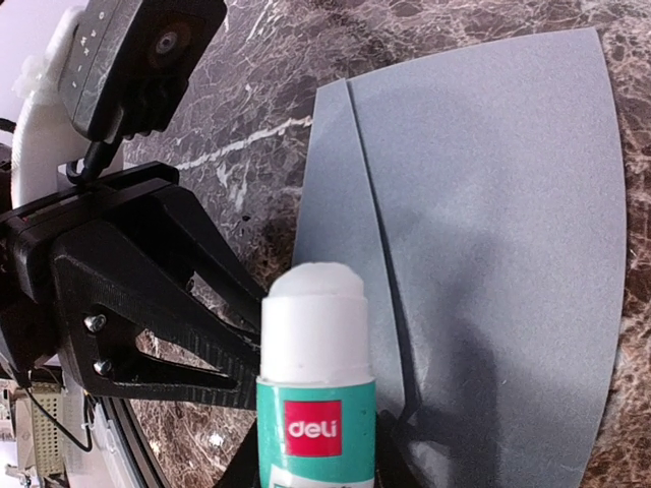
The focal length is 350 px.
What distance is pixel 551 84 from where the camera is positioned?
0.247ft

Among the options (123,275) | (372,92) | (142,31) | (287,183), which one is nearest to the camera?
(142,31)

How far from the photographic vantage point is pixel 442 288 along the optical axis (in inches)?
3.57

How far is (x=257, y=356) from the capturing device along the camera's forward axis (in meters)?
0.10

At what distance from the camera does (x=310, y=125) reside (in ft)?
0.47

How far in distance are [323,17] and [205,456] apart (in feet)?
0.78

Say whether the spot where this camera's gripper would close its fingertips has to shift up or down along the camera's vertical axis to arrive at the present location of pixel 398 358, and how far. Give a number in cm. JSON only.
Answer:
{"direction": "up", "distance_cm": 1.9}

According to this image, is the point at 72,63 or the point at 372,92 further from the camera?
the point at 372,92

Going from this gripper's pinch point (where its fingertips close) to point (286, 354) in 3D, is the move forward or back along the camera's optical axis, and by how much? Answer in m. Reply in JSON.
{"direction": "back", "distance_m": 0.036}

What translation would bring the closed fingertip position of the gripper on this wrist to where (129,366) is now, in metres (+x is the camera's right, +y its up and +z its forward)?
(-0.067, 0.009, 0.013)

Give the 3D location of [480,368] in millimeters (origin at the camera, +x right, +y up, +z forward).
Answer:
(42, -32, 79)

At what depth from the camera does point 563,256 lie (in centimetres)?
6.9

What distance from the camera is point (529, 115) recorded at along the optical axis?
3.14 inches

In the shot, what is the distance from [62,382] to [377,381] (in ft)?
2.50

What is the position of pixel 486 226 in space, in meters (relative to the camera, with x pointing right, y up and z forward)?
(0.045, 0.005, 0.085)

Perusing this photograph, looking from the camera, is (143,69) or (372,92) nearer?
(143,69)

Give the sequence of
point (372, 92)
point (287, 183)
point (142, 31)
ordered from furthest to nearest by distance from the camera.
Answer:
point (287, 183) > point (372, 92) > point (142, 31)

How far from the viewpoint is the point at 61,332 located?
9.0 cm

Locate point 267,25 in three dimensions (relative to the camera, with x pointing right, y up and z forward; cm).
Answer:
(-3.2, 14.4, 19.7)

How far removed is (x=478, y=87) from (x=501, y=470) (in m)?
0.11

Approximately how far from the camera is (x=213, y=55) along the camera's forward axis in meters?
0.25

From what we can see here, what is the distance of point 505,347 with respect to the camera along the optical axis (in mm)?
76

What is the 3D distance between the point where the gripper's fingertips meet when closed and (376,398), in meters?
0.02

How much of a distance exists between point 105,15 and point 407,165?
0.10 meters

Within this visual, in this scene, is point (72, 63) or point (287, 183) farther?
point (287, 183)

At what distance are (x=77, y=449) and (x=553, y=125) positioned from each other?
0.68 m
